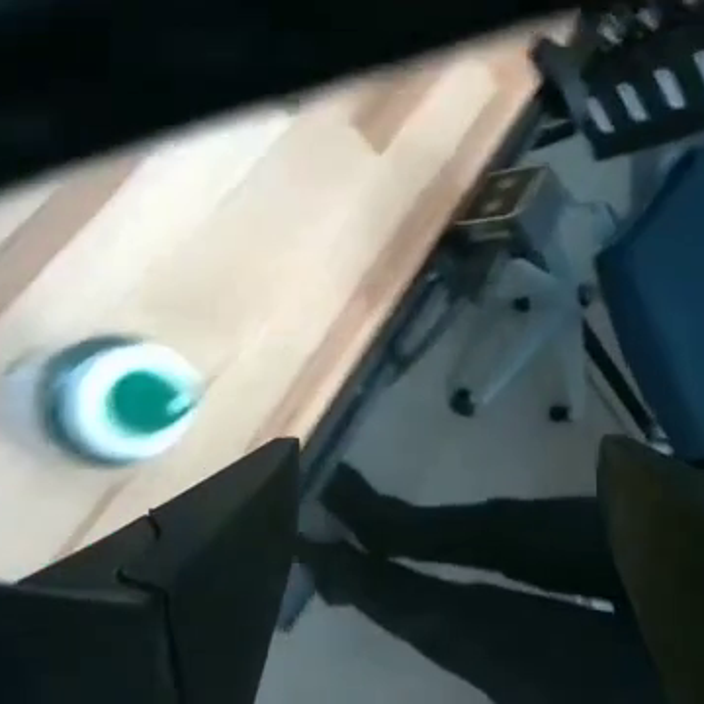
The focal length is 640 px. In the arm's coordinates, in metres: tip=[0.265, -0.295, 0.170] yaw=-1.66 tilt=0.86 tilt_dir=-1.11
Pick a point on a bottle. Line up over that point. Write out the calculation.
Bottle: pixel (120, 397)
Going straight down, the gripper lands at: (112, 430)
Error right in the image ~ 0.003 m
Error up in the image ~ 0.011 m
Image right, in the arm's axes = (cos(yaw), sin(yaw)) = (cos(-1.66), sin(-1.66)) = (-0.089, -0.996)
Image up, in the arm's axes = (-sin(yaw), cos(yaw)) = (0.996, -0.089)
Move = error right * image right + error up * image up = 0.003 * (-0.089, -0.996) + 0.011 * (0.996, -0.089) = (0.011, -0.004) m
Goal = tip + move = (0.265, -0.295) + (0.011, -0.004) = (0.276, -0.299) m
Distance to move = sqrt(0.011**2 + (-0.004)**2) = 0.012 m
Already lined up (within 0.02 m)? 0.012 < 0.02, so yes
